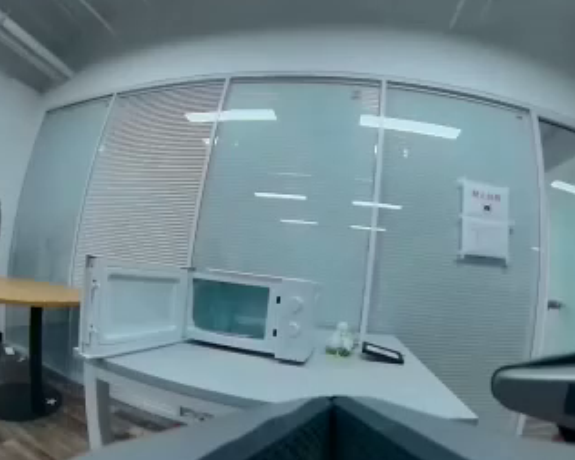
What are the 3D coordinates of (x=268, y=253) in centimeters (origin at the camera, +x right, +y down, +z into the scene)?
(-11.3, 13.6, 160.1)

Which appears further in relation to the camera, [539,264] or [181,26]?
[181,26]

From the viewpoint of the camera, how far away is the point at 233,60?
1.978 meters

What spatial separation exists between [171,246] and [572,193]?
2.803 m

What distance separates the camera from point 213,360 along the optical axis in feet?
2.340

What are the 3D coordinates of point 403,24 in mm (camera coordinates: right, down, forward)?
(833, -1636, 1796)

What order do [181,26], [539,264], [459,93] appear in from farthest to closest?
[181,26] > [459,93] > [539,264]

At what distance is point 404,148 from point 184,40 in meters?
2.044

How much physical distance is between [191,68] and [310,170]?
134.8 centimetres

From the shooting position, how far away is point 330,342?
931mm

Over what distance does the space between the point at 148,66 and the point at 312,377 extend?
8.785 ft

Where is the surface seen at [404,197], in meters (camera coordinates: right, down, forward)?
(0.680, -0.204, 1.519)

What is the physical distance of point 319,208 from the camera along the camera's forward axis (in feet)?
5.244

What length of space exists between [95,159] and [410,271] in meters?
2.499

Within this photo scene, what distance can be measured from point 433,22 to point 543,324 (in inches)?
93.11

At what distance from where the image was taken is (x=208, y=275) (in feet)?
2.943

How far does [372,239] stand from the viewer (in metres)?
1.503

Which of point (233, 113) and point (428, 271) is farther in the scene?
point (233, 113)

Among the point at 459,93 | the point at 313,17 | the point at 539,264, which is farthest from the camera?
the point at 313,17

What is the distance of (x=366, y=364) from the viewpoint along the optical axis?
0.792 metres

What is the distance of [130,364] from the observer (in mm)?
594

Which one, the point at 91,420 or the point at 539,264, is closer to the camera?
the point at 91,420

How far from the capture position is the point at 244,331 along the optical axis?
87.0 cm
